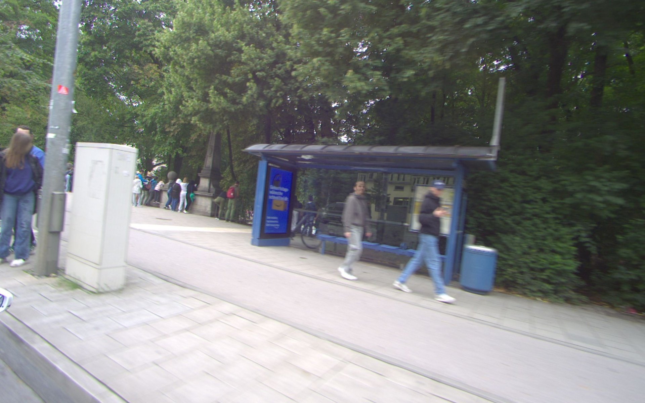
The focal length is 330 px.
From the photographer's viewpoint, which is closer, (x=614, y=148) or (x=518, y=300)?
(x=518, y=300)

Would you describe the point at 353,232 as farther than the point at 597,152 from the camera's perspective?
No

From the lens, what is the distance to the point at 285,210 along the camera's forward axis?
913cm

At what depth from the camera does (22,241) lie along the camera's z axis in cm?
446

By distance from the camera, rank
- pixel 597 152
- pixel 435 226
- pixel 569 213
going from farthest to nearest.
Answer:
pixel 597 152
pixel 569 213
pixel 435 226

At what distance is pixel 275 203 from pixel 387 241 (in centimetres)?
311

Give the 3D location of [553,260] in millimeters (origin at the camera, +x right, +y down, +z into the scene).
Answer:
(4405, 914, 6354)

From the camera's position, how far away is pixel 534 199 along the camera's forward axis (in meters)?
6.81

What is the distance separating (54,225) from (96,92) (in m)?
29.7

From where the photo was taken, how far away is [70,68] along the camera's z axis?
4.12 metres

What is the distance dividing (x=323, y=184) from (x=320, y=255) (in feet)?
7.63

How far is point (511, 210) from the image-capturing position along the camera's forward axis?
7.05 metres

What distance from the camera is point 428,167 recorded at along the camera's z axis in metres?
7.55

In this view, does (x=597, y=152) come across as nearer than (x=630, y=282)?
No

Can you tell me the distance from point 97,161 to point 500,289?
1077 inches

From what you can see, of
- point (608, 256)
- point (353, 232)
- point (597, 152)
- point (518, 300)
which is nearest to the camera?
point (353, 232)

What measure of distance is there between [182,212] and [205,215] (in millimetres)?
1311

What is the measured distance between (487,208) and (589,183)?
1.80 m

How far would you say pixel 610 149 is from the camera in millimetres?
5946

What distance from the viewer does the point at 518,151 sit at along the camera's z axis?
6.91 meters

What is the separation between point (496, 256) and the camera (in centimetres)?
604

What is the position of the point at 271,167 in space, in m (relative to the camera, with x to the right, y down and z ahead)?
(-1.34, -1.06, 8.48)

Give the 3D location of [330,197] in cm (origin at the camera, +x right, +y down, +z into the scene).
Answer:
(19, -36, 975)
